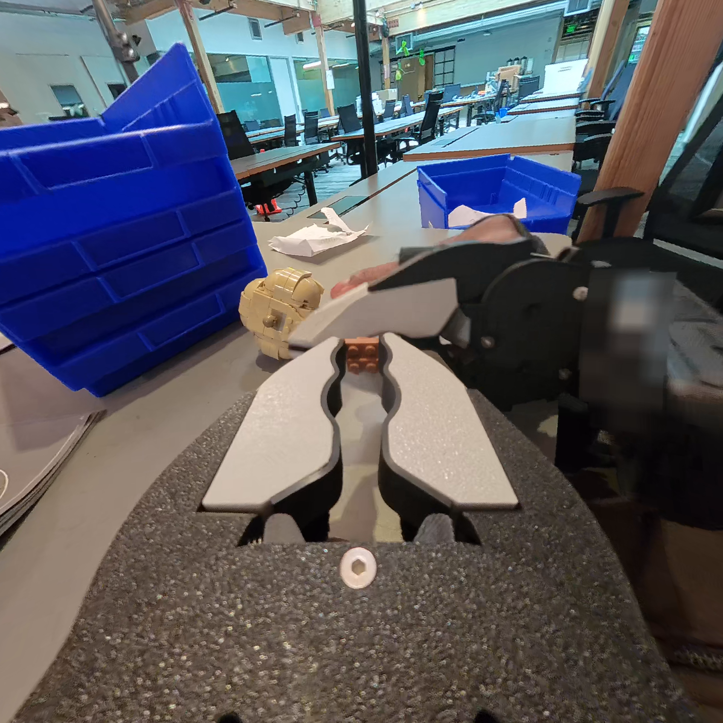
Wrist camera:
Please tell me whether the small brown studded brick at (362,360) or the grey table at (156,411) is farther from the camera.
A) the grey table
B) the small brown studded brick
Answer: A)
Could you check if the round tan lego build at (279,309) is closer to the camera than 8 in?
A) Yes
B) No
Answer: B)
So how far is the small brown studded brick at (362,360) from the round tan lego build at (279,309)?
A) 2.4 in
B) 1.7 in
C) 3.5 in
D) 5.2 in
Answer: D)
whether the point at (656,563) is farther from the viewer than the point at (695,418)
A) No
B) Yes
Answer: B)
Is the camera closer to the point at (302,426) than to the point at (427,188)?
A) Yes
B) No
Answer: A)
